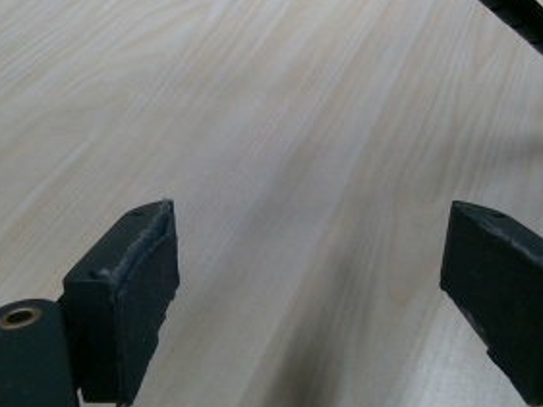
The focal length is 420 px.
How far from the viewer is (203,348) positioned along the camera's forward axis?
14.9 centimetres

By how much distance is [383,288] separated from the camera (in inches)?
6.40

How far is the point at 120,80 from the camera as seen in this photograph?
0.226m

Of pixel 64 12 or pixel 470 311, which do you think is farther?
pixel 64 12

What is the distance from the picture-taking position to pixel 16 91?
22.0 cm

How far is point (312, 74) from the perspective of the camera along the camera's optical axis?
23.2 centimetres

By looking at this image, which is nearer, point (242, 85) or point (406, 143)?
point (406, 143)

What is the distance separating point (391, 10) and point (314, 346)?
8.72 inches

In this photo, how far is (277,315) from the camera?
0.511 ft

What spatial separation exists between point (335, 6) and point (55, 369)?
270 millimetres

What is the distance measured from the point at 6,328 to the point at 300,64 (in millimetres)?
207

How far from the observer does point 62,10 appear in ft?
0.859

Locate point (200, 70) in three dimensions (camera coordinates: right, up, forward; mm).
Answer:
(-40, 74, 232)

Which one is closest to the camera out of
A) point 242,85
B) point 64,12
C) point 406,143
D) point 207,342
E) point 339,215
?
point 207,342

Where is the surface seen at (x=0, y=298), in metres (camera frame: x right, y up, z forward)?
(-0.102, -0.036, 0.157)

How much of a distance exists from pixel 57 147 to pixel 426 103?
18.8 centimetres

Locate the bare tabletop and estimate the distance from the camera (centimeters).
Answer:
(271, 116), 21.3 centimeters

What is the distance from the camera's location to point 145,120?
210 millimetres
